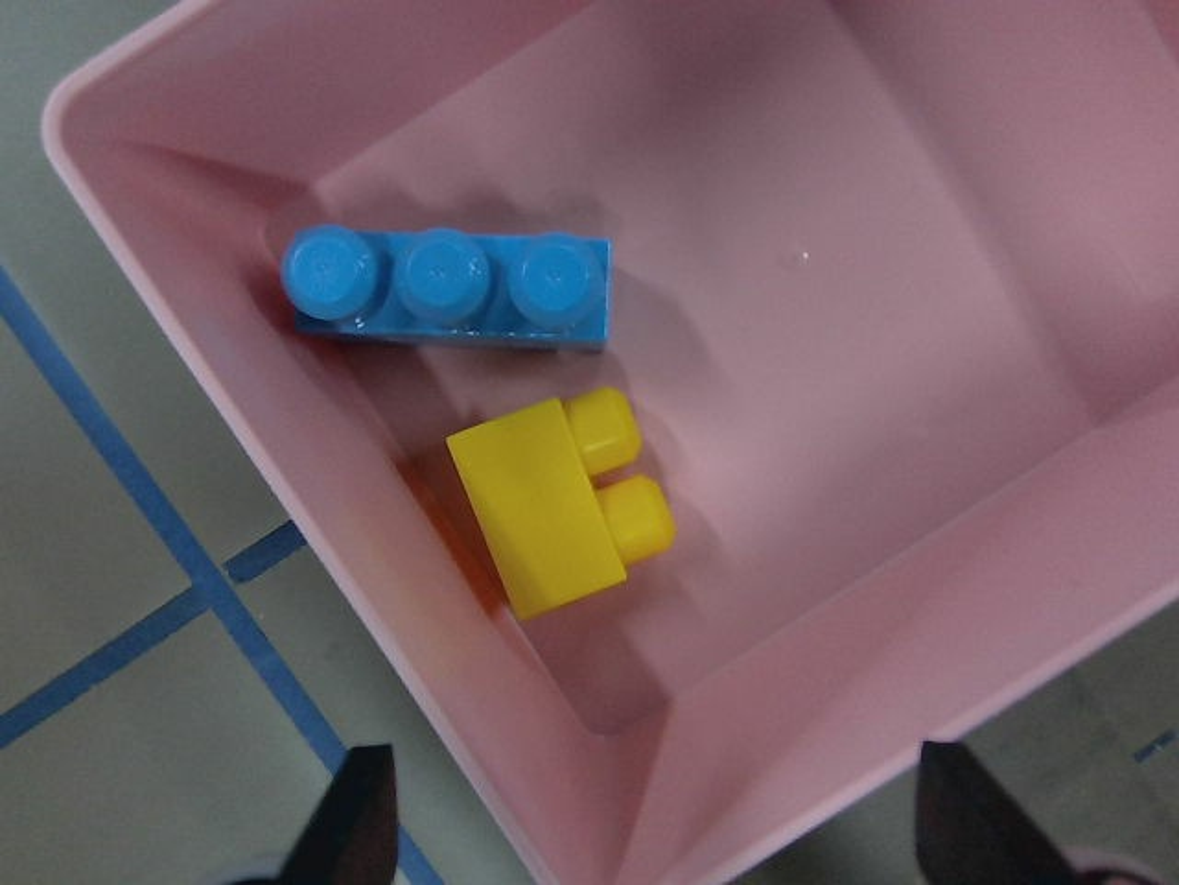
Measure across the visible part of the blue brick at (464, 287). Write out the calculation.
True span ≈ 8.9 cm
Endpoints: (282, 281), (608, 292)
Span in pixels = √((608 - 282)² + (292 - 281)²) = 326 px
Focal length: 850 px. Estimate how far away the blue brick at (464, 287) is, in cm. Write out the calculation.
Depth = focal length · true span / span in pixels = 850 · 8.9 / 326 = 23.2 cm
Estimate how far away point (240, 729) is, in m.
0.30
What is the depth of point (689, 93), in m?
0.29
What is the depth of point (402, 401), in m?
0.29
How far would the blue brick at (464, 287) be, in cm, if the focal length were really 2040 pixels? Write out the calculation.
Depth = focal length · true span / span in pixels = 2040 · 8.9 / 326 = 55.7 cm
